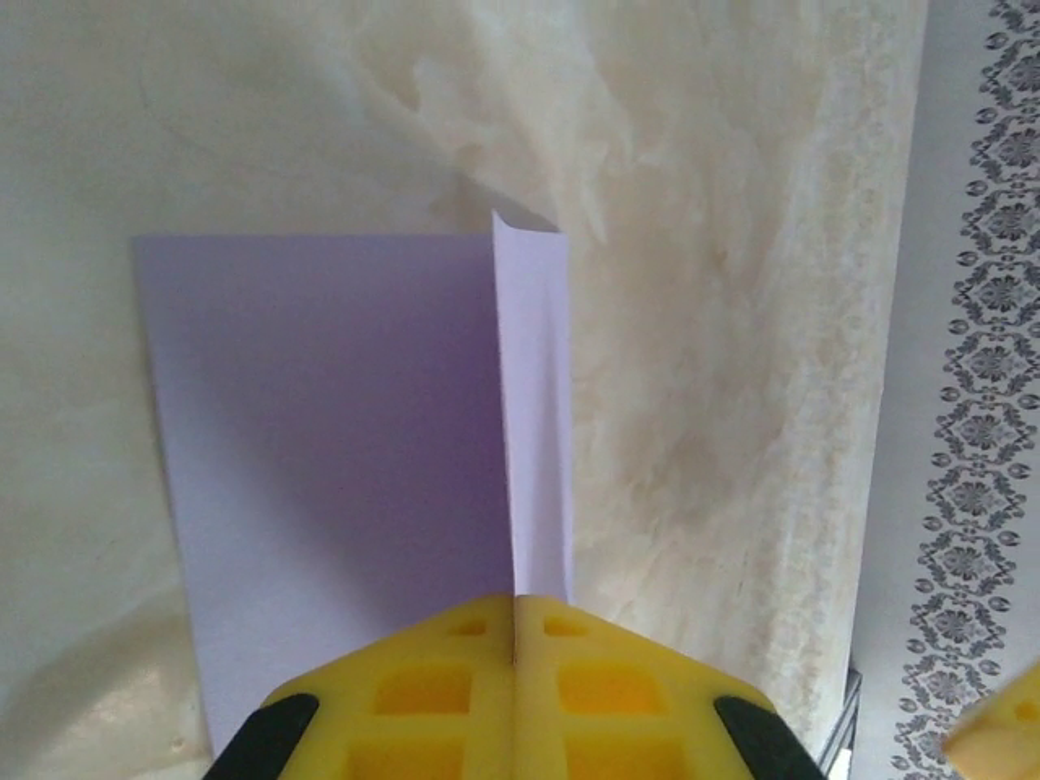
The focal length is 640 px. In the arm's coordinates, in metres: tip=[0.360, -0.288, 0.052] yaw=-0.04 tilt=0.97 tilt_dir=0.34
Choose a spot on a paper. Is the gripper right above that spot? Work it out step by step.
Paper: at (363, 390)
Spot straight below the gripper: (353, 567)
Gap right in the image: about 0.003 m
Gap up in the image: about 0.031 m
Image right, in the arm's axes = (cos(yaw), sin(yaw)) = (cos(-0.04), sin(-0.04)) = (0.999, -0.040)
Image up, in the arm's axes = (-sin(yaw), cos(yaw)) = (0.040, 0.999)
Move = gap right * image right + gap up * image up = 0.003 * (0.999, -0.040) + 0.031 * (0.040, 0.999) = (0.004, 0.031) m
New position = tip + move = (0.360, -0.288) + (0.004, 0.031) = (0.364, -0.257) m
Length of the move = sqrt(0.004^2 + 0.031^2) = 0.031 m
Lined up (within 0.02 m)? 0.031 >= 0.02, so no
